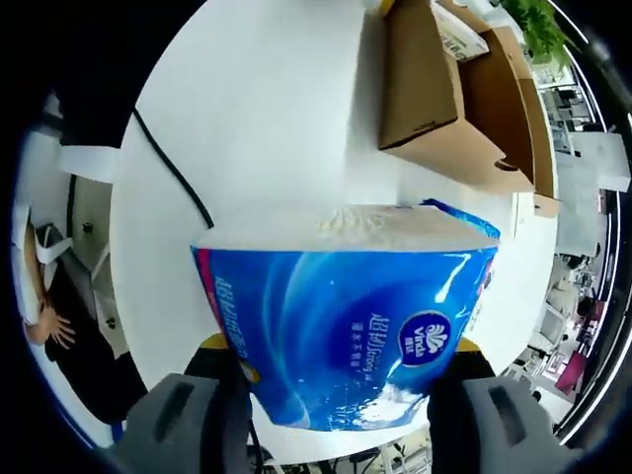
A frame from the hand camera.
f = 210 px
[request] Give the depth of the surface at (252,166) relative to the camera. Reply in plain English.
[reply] Depth: 14.1 centimeters.
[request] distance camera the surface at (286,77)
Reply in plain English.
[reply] Approximately 13.6 centimeters.
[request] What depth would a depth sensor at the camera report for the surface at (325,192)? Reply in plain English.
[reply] The surface at (325,192) sits about 16.2 centimeters away.
